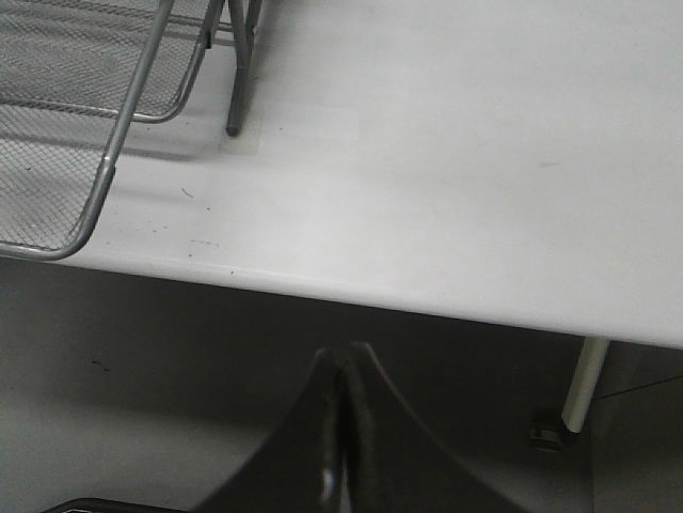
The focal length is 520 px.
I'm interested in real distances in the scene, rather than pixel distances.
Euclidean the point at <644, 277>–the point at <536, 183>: 4 inches
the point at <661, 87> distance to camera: 17 inches
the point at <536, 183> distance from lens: 16 inches
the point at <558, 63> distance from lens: 17 inches
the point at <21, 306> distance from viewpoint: 45 inches
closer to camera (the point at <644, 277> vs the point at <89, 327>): The point at <644, 277>
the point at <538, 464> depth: 41 inches
